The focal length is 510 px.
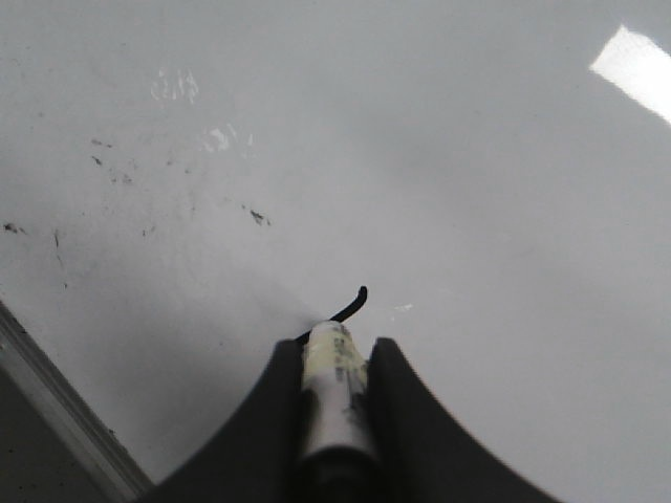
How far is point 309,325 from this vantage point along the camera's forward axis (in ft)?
0.695

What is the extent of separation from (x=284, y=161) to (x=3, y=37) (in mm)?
159

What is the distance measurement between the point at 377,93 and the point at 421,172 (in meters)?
0.037

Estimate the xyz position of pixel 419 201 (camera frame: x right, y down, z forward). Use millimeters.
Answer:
(31, -15, 201)

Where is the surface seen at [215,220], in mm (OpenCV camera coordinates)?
(-54, -9, 222)

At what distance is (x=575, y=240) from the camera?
0.612ft

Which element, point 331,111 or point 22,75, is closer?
point 331,111

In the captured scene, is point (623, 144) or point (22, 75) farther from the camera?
point (22, 75)

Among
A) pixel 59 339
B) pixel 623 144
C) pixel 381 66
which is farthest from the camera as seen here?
pixel 59 339

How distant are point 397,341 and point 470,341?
0.091 ft

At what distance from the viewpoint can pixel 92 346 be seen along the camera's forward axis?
23.3cm

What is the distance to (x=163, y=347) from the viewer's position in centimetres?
22.6

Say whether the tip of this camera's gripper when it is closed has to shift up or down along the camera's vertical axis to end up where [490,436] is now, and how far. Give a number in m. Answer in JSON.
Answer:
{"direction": "down", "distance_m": 0.042}

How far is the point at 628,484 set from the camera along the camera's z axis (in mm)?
182

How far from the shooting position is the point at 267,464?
0.069 m

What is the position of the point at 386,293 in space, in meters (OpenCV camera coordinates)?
(0.019, 0.021, 0.204)

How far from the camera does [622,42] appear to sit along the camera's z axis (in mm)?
184

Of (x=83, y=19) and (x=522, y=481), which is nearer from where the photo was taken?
(x=522, y=481)

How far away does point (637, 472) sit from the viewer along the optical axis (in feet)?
0.593

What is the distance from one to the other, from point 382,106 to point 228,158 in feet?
0.228

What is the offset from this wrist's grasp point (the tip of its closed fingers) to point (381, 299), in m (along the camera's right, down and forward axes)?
(0.016, -0.008, 0.087)

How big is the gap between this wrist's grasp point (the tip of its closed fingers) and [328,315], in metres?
0.093

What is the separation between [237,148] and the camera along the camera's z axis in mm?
220

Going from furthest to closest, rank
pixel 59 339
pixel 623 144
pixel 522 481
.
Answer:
1. pixel 59 339
2. pixel 623 144
3. pixel 522 481

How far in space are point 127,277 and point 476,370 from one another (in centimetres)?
15.4

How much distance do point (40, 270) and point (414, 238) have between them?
17.4 cm

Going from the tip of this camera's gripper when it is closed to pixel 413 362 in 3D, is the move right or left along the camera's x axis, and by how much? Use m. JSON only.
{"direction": "right", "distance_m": 0.028}
